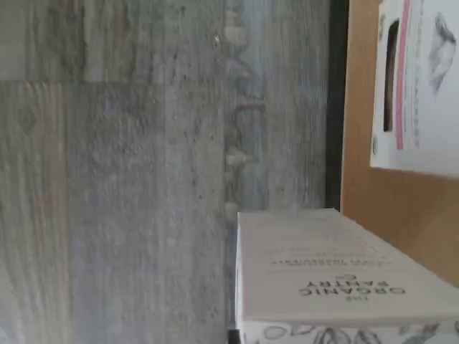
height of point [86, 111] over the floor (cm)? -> 0.0
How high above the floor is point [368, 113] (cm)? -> 7.4
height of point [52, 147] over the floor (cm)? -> 0.0
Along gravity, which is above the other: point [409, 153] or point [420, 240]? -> point [409, 153]
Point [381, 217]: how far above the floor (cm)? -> 7.1
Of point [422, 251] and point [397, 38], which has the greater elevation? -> point [397, 38]
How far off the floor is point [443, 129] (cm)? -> 18.7
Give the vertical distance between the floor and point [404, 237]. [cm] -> 7.1
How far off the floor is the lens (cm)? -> 39.8
